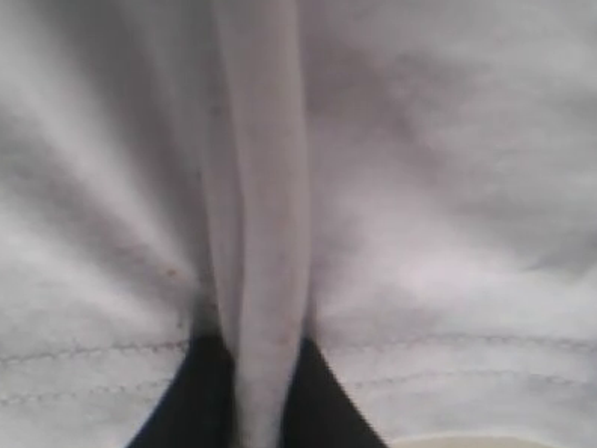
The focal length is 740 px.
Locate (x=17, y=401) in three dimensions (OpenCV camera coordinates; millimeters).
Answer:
(-44, 28, 115)

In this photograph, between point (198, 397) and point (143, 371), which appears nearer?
point (198, 397)

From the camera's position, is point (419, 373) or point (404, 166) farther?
point (419, 373)

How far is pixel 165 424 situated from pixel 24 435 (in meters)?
0.04

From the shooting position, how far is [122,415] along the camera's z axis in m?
0.12

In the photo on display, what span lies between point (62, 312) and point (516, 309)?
0.07 metres

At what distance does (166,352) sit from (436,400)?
0.05m

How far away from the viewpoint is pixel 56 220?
0.10 meters

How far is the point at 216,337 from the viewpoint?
0.11m

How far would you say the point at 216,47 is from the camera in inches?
3.61

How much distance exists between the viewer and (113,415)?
0.12m

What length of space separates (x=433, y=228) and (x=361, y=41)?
0.03m

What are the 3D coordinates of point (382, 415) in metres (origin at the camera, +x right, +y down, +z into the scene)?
(0.014, 0.032, 0.128)

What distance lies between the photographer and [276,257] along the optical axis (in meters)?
0.11

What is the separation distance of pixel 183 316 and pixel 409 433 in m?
0.05

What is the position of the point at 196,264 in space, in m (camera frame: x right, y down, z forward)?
(-0.015, 0.006, 0.107)

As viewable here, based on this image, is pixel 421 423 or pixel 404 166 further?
pixel 421 423

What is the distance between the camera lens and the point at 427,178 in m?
0.11

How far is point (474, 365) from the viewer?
127 millimetres

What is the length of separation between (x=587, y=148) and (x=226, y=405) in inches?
2.42

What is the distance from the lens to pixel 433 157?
0.10 meters
